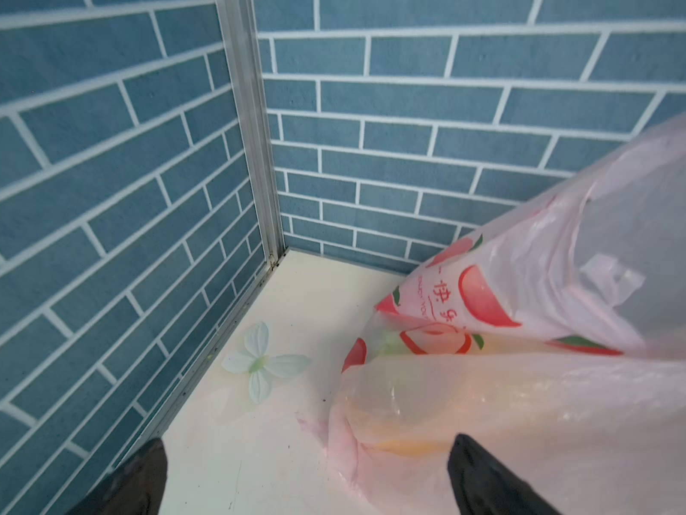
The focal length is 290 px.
The surface at (x=291, y=468) lies at roughly eleven inches from the camera.
Along the camera's viewing axis, the surface at (x=237, y=300) is nineteen inches out.
The depth at the surface at (x=364, y=86) is fifteen inches.
